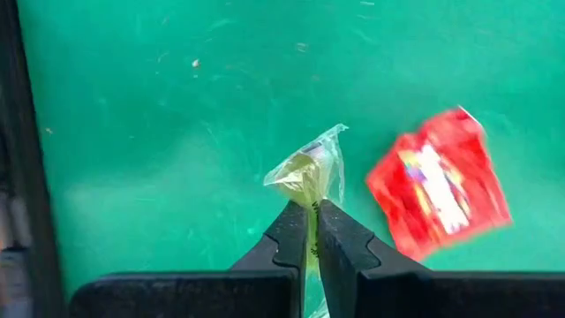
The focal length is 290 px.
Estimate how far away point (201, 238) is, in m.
0.20
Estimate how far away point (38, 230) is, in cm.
19.2
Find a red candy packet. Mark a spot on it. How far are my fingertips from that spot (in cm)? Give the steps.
Where the fingertips would meet: pixel (311, 211), depth ≈ 11.0 cm
Red candy packet: pixel (433, 181), depth ≈ 16.8 cm
Ahead = object depth − fingertip depth = 16.8 − 11.0 = 5.8 cm
Right of the fingertips ≈ 7.7 cm
Down from the fingertips ≈ -0.7 cm
Total distance = √(ahead² + right² + down²) = √(5.8² + 7.7² + (-0.7)²) = 9.7 cm
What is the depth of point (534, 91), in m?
0.17
